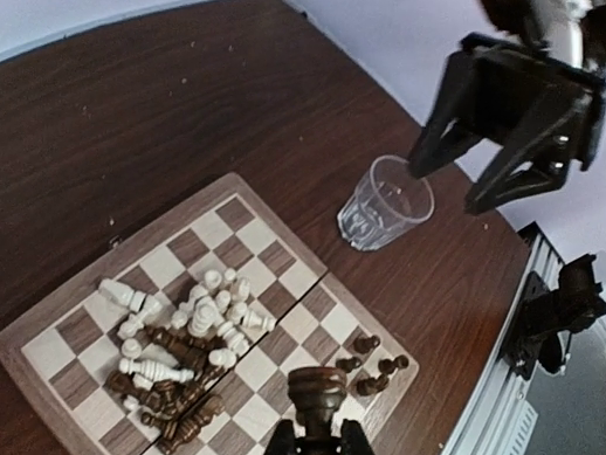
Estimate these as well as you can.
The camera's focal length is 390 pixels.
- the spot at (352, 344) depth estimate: 367 mm.
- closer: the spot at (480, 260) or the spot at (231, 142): The spot at (231, 142).
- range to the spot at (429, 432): 378 mm.
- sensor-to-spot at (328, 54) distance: 647 mm.
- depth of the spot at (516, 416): 432 mm.
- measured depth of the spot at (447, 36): 590 mm.
